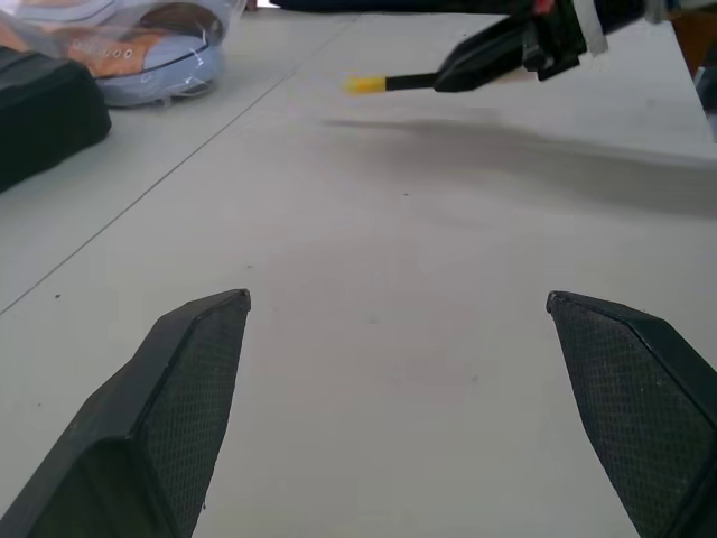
The camera sees the spot at pixel (81,260) at a depth of 27.1 centimetres.
The camera is separated from the spot at pixel (152,519) by 6.0 centimetres.
From where the picture was taken, the spot at pixel (605,432) is about 8.0 centimetres away.
Comparing how far the spot at pixel (82,229) and the spot at pixel (347,129) are from the camera, the farther is the spot at pixel (347,129).
In this image, the depth of the spot at pixel (645,123) is roughly 36.8 centimetres.
The estimated depth of the spot at pixel (316,46) from the camera is 56.0 centimetres.
